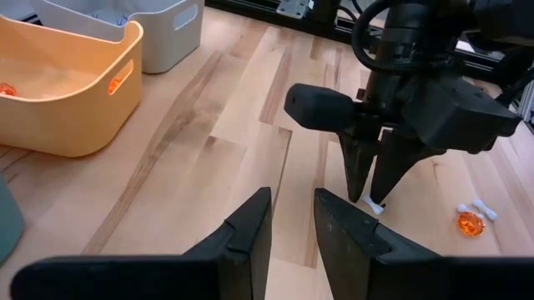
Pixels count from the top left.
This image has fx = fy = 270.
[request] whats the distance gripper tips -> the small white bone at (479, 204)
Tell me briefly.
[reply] The small white bone at (479, 204) is 28.7 centimeters away.
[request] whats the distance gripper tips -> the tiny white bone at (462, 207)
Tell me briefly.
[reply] The tiny white bone at (462, 207) is 26.3 centimeters away.
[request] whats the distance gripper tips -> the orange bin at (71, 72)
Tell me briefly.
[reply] The orange bin is 33.5 centimeters away.
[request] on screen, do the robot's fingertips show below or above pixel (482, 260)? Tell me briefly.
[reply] In the camera image, the robot's fingertips are above pixel (482, 260).
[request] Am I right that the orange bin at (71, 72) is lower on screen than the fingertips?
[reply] No.
